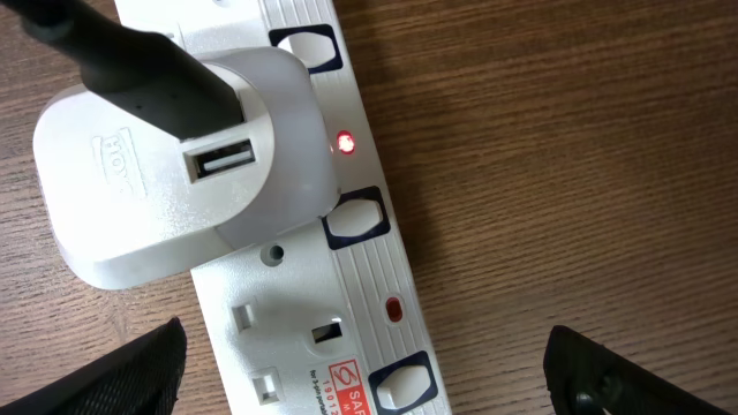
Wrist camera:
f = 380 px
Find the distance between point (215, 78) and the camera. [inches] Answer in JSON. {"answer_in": 2.6}
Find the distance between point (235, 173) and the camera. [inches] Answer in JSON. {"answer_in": 3.1}
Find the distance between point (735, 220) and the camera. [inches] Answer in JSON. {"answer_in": 5.4}
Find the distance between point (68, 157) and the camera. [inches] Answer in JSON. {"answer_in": 3.1}
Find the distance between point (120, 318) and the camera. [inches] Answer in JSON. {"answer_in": 5.4}
